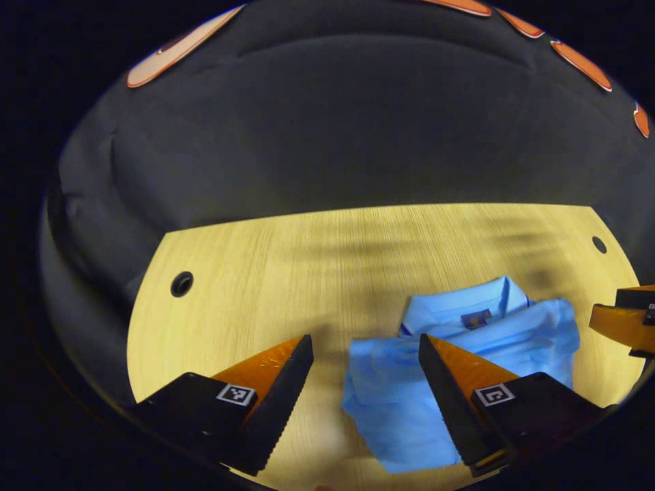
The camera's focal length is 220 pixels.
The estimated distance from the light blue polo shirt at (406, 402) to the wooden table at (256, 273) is 30 centimetres.
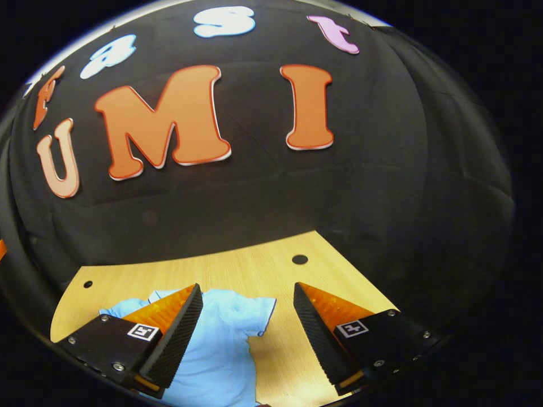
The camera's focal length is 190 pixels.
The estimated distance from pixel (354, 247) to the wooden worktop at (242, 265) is 47 centimetres.
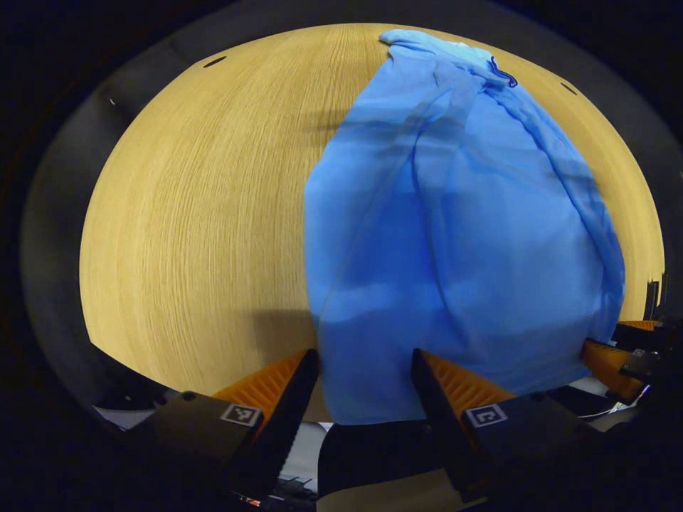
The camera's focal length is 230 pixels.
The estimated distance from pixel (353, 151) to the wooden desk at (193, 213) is 15 centimetres.
